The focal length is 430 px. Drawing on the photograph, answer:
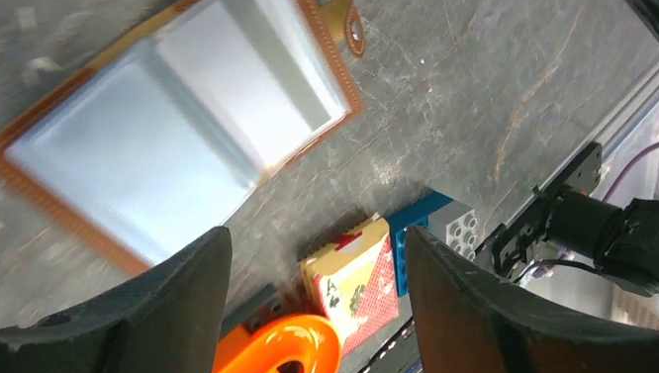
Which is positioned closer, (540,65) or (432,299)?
(432,299)

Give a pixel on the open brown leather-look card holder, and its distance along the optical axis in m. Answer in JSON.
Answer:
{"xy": [182, 110], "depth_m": 0.193}

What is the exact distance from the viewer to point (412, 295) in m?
0.135

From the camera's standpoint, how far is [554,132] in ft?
1.460

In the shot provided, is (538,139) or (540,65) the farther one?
(538,139)

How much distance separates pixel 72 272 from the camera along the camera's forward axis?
0.202 m

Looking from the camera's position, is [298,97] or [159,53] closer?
[159,53]

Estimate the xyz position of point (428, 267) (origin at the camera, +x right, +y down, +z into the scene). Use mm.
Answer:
(26, 22, 115)

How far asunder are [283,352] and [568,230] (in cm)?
34.4

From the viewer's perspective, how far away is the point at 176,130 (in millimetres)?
195

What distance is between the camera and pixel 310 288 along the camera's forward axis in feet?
0.954

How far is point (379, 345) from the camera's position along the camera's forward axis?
0.385 meters

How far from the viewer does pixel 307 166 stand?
0.872 ft

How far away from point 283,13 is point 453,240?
212mm

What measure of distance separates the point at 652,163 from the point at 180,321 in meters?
0.776

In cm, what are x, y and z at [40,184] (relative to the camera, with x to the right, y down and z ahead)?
(-12.0, -0.1, 17.4)

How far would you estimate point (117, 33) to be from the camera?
0.178m

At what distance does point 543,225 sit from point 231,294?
36.2 centimetres
